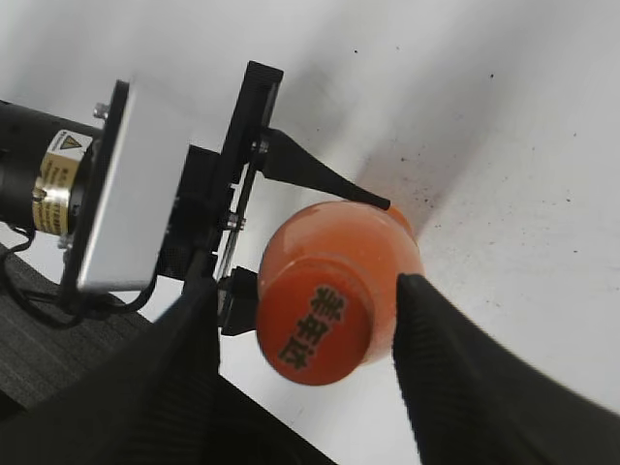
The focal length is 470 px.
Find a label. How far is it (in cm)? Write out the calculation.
Pixel: (68, 147)
Edge pixels: (45, 232), (71, 132)
Size in the image = sqrt((71 - 45)**2 + (232 - 132)**2) = 103 px
True size ~ 4.8 cm
Depth = focal length * true size / size in the image = 470 * 4.8 / 103 = 21.9 cm
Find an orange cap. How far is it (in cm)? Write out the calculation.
Pixel: (315, 309)
Edge pixels: (314, 257), (314, 385)
Size in the image = 385 - 257 = 128 px
True size ~ 3.2 cm
Depth = focal length * true size / size in the image = 470 * 3.2 / 128 = 11.8 cm
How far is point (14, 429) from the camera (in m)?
0.063
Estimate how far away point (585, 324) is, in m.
0.329
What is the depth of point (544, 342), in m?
0.335
